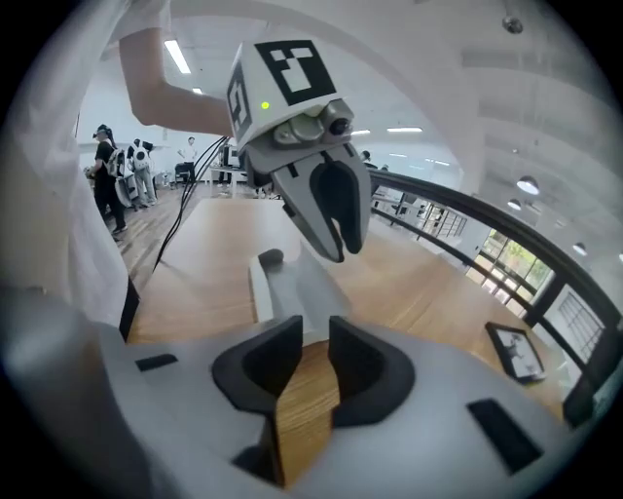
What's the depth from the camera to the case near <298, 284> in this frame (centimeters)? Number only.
23.2
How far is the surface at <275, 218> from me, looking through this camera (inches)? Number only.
18.3
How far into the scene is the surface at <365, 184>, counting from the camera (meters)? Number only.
0.142
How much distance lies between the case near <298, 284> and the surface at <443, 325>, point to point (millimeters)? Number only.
251
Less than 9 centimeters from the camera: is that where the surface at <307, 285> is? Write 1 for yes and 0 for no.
0
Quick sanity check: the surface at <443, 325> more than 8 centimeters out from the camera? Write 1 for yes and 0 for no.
1
